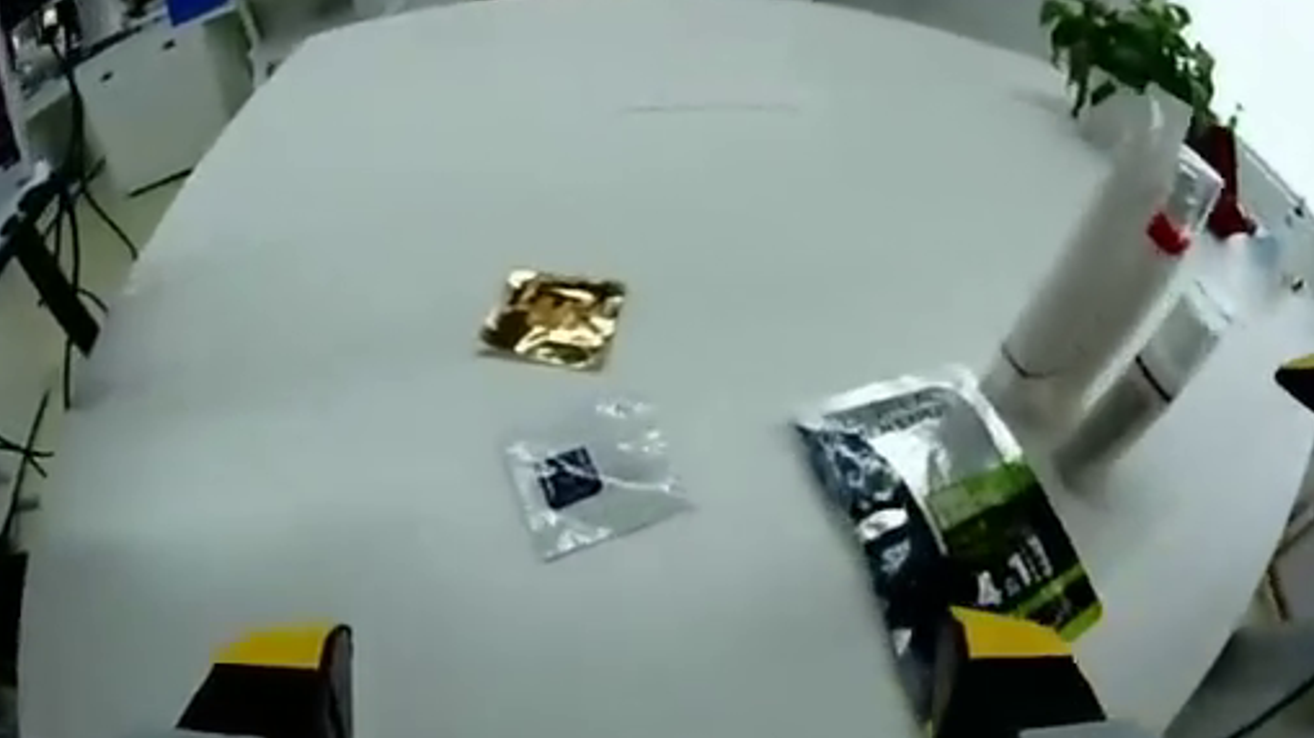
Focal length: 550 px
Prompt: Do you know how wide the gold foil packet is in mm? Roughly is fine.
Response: Roughly 63 mm.

